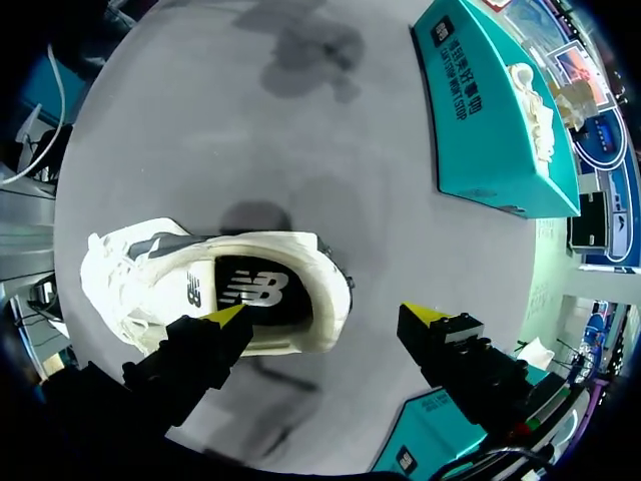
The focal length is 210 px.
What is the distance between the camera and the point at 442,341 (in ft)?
0.198

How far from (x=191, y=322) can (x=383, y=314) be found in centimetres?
20.5

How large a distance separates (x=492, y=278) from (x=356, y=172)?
0.284 m

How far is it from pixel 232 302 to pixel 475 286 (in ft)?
1.050

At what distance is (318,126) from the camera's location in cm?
21.4

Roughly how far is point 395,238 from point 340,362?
0.517 ft

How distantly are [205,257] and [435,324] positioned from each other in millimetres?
127

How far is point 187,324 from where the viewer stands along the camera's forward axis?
0.224 feet

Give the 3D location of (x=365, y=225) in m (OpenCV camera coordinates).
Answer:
(0.042, -0.005, 0.222)

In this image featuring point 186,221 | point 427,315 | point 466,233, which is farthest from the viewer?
point 466,233

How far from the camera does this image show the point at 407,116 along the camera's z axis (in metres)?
0.237

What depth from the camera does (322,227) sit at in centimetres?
21.3

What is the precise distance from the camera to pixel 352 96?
22.2cm

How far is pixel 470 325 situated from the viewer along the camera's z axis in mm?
62

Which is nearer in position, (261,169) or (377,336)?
(261,169)

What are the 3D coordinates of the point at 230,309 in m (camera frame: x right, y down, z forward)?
(-0.049, 0.040, 0.097)

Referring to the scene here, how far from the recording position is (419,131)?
0.239m

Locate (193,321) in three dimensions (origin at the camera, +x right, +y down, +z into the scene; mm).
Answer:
(-56, 38, 72)

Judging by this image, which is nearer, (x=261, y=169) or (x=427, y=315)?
(x=427, y=315)

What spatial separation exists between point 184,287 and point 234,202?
0.104 meters

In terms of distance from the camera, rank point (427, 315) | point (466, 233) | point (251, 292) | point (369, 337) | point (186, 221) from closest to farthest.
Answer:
1. point (427, 315)
2. point (251, 292)
3. point (186, 221)
4. point (369, 337)
5. point (466, 233)

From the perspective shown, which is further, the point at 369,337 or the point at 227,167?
the point at 369,337

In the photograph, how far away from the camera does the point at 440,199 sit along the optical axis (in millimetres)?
242
